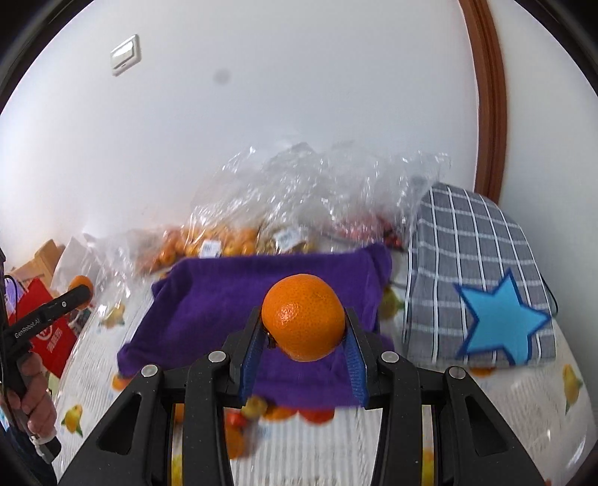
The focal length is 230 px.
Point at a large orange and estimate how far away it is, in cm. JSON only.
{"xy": [302, 311], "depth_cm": 9.7}
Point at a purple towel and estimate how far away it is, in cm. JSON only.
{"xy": [206, 299], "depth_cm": 34.5}
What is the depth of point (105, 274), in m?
0.34
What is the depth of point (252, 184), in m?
0.43
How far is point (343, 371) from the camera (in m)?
0.22
